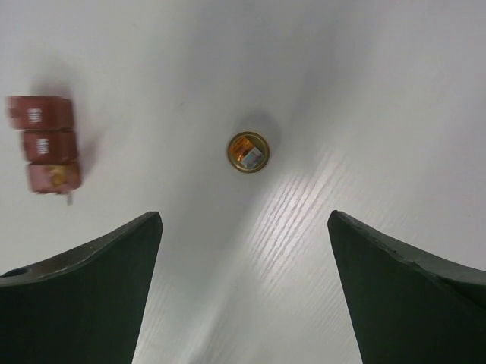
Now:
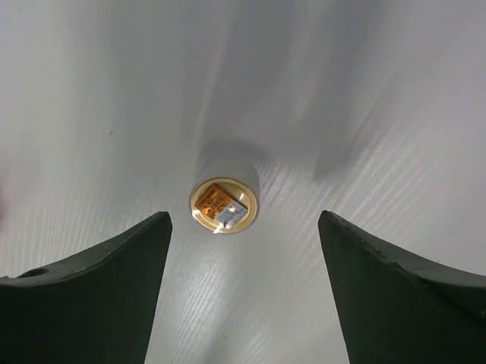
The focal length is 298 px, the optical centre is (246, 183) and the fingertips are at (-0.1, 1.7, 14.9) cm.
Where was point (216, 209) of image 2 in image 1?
[242, 154]
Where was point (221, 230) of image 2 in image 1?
[245, 169]
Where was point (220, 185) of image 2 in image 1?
[247, 137]
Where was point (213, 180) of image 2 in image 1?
[242, 134]
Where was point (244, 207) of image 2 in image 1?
[261, 152]
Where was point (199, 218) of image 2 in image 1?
[231, 160]
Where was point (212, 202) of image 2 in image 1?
[240, 150]
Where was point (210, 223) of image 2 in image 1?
[238, 164]
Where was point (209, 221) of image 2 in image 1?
[237, 163]
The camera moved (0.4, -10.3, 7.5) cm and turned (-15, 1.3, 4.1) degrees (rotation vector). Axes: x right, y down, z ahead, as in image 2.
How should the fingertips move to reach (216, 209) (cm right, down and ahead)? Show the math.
In image 1: (242, 154)
Lens distortion: small
Corrected for the turn = (242, 154) rotated by (15, -1.3, -4.1) degrees = (230, 72)
Parallax in y = 72 − 209 = -137 px
Pixels from centre = 72 − 183 = -111 px
Depth = (focal length × move down − pixels from centre × move ahead) ÷ parallax = (298 × (-10.3) − (-111) × 7.5) ÷ (-137) = (-3069.4 − (-832.5)) ÷ (-137) = -2236.9 ÷ (-137) = 16.3 cm
Right of the camera = (x − centre x) × depth ÷ focal length = (216 − 246) × 16.3 ÷ 298 = -1.6 cm
Down from the camera = (y − centre y) × depth ÷ focal length = (209 − 183) × 16.3 ÷ 298 = 1.4 cm
Offset = (right, down, depth) − fingertips = (-1.6, 1.4, 16.3) − (-0.1, 1.7, 14.9) = (-1.5, -0.3, 1.4) cm
Between the fingers? maybe
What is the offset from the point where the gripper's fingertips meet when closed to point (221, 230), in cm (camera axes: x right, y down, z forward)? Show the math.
In image 1: (245, 169)
Lens distortion: small
Corrected for the turn = (245, 169) rotated by (15, -1.3, -4.1) degrees = (234, 88)
Parallax in y = 88 − 230 = -142 px
Pixels from centre = 88 − 183 = -95 px
Depth = (focal length × move down − pixels from centre × move ahead) ÷ parallax = (298 × (-10.3) − (-95) × 7.5) ÷ (-142) = (-3069.4 − (-712.5)) ÷ (-142) = -2356.9 ÷ (-142) = 16.6 cm
Right of the camera = (x − centre x) × depth ÷ focal length = (221 − 246) × 16.6 ÷ 298 = -1.4 cm
Down from the camera = (y − centre y) × depth ÷ focal length = (230 − 183) × 16.6 ÷ 298 = 2.6 cm
Offset = (right, down, depth) − fingertips = (-1.4, 2.6, 16.6) − (-0.1, 1.7, 14.9) = (-1.3, 0.9, 1.7) cm
Between the fingers? no
